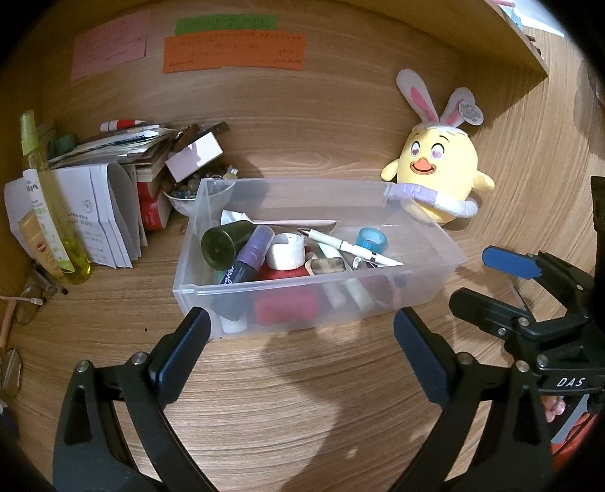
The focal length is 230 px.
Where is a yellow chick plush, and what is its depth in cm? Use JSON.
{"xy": [439, 170], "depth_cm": 30.0}
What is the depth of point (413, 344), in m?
0.082
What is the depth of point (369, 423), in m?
0.137
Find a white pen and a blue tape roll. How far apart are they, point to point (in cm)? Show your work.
White pen: at (352, 248), depth ~ 25.7 cm
Blue tape roll: at (373, 239), depth ~ 28.5 cm
Difference across the image ~ 3.5 cm
Depth difference = 28.5 - 25.7 = 2.8 cm
Distance = sqrt(difference across the image**2 + depth difference**2) = sqrt(3.5**2 + 2.8**2) = 4.5 cm
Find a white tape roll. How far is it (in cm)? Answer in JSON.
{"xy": [286, 252], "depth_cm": 21.7}
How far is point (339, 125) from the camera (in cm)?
35.3
